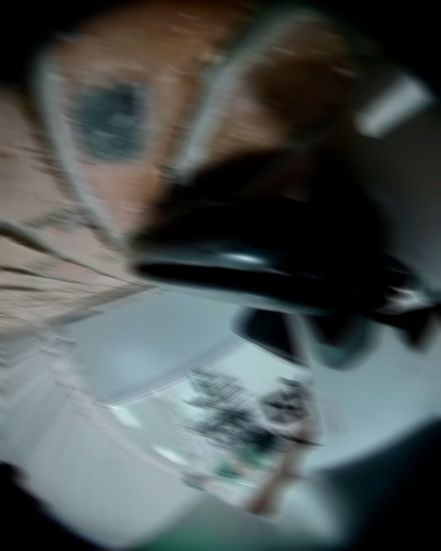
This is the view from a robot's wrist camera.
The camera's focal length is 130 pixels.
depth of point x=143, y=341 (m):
0.6
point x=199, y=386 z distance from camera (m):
3.5
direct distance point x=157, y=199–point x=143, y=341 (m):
0.8
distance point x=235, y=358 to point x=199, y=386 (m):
2.4
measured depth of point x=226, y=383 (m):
3.1
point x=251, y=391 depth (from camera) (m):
2.3
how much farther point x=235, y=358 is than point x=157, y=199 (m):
2.4
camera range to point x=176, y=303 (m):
0.7
